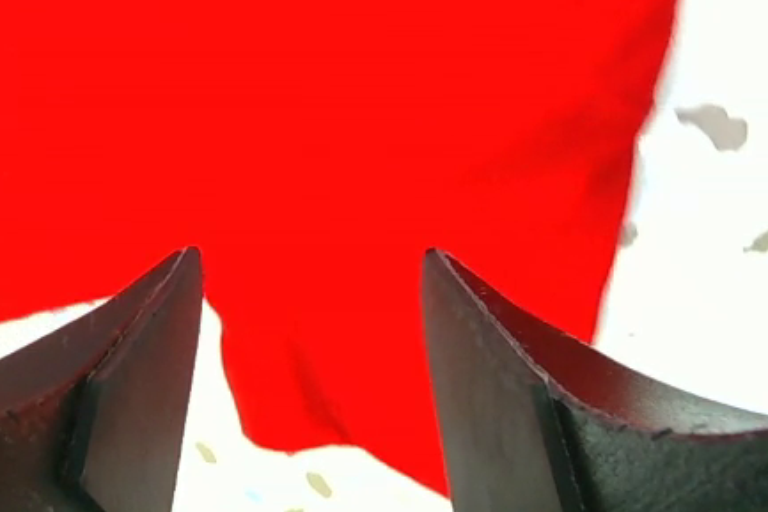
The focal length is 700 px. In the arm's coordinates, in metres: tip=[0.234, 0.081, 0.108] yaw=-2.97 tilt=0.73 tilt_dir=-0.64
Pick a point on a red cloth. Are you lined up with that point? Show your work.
Red cloth: at (311, 13)
Going straight down, the gripper lands at: (468, 140)
Error right in the image: about -0.059 m
Error up in the image: about 0.036 m
Image right, in the arm's axes = (cos(yaw), sin(yaw)) = (cos(-2.97), sin(-2.97)) = (-0.985, -0.171)
Image up, in the arm's axes = (-sin(yaw), cos(yaw)) = (0.171, -0.985)
Move = error right * image right + error up * image up = -0.059 * (-0.985, -0.171) + 0.036 * (0.171, -0.985) = (0.064, -0.025) m
Target = tip + move = (0.234, 0.081) + (0.064, -0.025) = (0.298, 0.056) m
Distance to move = sqrt(0.064^2 + (-0.025)^2) = 0.069 m
Lined up (within 0.02 m)? 0.069 >= 0.02, so no
